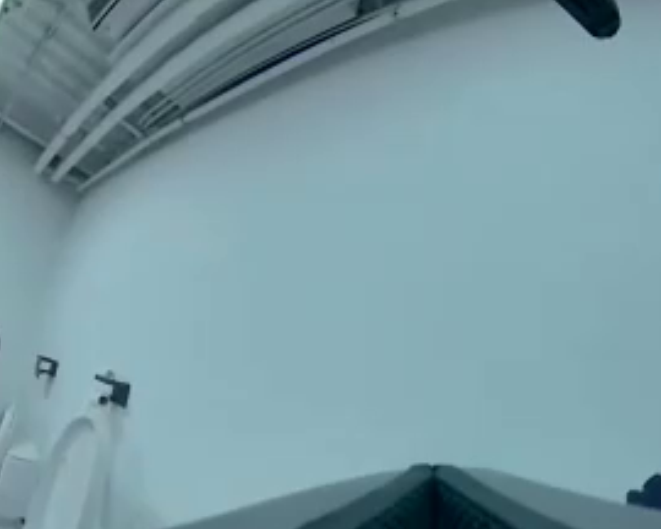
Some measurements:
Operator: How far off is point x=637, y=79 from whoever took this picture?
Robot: 0.659 meters.
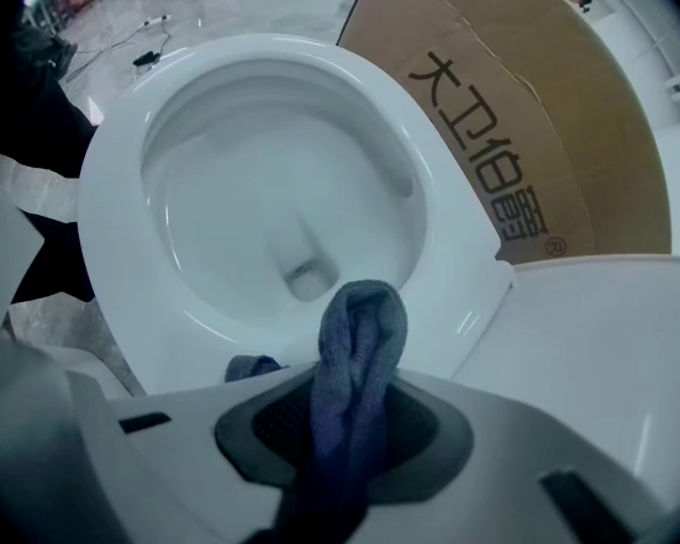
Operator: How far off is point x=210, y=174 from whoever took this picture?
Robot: 0.203 meters.
